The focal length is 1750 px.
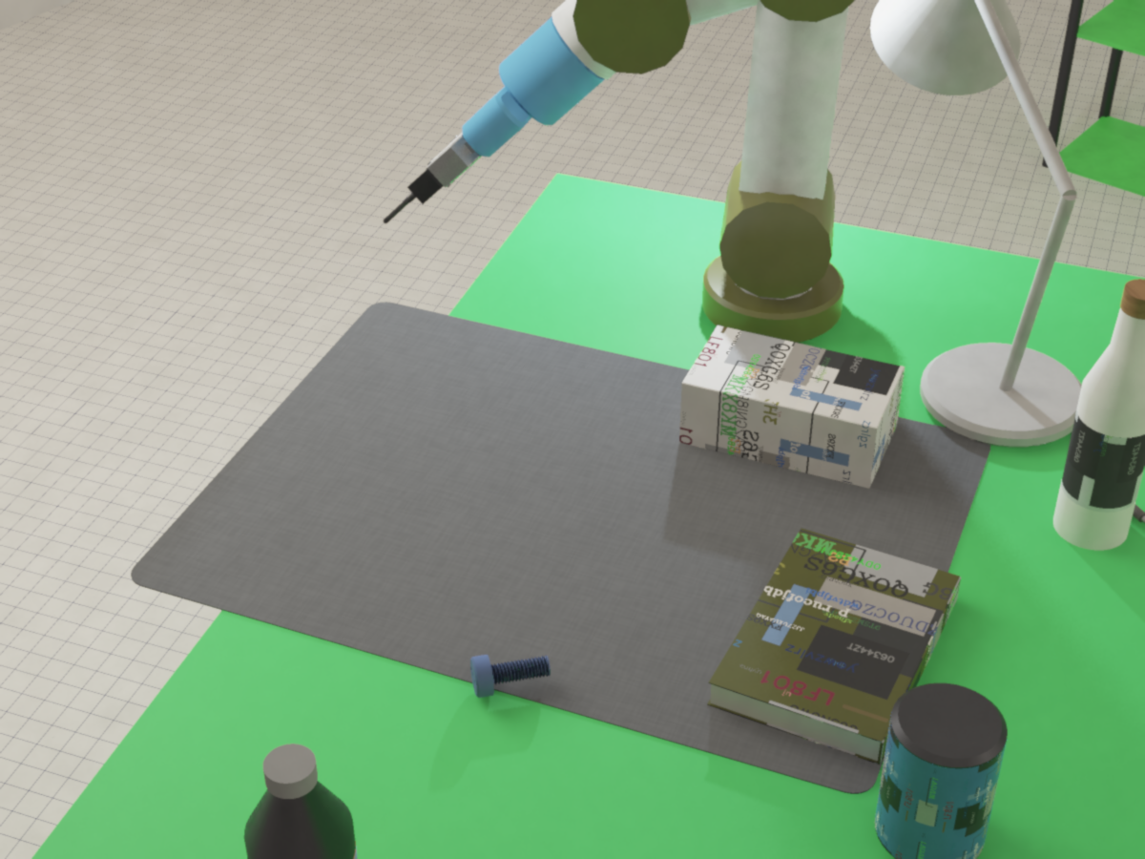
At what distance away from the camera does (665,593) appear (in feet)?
4.532

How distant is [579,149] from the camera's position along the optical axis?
3288 mm

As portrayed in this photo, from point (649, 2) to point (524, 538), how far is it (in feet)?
1.580

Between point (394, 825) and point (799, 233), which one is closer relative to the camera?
point (394, 825)

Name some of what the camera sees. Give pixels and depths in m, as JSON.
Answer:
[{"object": "book", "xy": [835, 643], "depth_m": 1.302}, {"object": "bottle", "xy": [1108, 437], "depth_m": 1.358}]

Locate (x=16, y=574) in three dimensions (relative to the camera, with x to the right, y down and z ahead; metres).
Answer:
(-0.741, 0.193, 2.338)

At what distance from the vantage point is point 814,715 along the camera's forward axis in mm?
1244

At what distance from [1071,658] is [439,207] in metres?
1.975

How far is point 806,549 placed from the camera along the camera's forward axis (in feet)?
4.553

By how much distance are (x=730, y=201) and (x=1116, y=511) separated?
0.462m

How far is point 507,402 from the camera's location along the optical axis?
1.585m

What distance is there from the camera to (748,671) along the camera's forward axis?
127.9 cm

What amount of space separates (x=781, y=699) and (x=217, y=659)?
425 mm

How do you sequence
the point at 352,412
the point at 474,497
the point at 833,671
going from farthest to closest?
the point at 352,412, the point at 474,497, the point at 833,671

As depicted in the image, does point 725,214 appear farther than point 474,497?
Yes

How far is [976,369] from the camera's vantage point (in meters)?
1.594

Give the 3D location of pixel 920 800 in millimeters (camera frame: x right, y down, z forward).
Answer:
(223, 238, 1124)

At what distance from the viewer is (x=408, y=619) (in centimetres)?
135.7
